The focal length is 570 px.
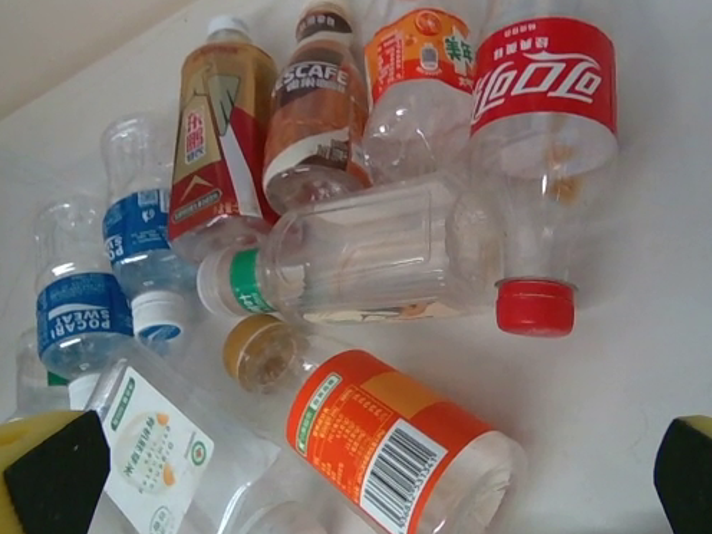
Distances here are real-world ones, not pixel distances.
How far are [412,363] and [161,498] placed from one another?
0.139 m

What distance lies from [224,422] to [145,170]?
0.613 feet

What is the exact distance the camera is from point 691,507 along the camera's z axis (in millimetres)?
86

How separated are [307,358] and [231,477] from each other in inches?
3.03

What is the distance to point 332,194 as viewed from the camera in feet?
0.933

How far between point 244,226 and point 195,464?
0.121 metres

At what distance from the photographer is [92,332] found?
36.2 centimetres

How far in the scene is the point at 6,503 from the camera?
0.074 meters

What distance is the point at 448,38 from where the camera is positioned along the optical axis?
0.894ft

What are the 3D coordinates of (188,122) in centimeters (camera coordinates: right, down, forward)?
(-10.1, -8.7, 34.0)

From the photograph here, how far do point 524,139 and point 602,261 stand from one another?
0.067 metres

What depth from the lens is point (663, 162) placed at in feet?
0.790

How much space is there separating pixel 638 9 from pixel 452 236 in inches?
6.04

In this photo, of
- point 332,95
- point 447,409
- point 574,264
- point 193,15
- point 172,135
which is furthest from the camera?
point 193,15

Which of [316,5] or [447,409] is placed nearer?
[447,409]

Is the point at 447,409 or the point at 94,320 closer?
the point at 447,409

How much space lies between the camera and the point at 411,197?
9.49 inches

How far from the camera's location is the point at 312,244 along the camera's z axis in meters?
0.265

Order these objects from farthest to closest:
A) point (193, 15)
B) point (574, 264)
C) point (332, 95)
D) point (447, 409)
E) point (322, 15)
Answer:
point (193, 15)
point (322, 15)
point (332, 95)
point (574, 264)
point (447, 409)

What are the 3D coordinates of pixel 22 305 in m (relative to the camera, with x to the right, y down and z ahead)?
(-0.304, 0.034, 0.522)

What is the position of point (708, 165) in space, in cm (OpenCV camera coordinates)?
(14.9, -4.3, 23.0)

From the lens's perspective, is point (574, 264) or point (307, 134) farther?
point (307, 134)

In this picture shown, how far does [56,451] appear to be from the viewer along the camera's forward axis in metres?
0.084
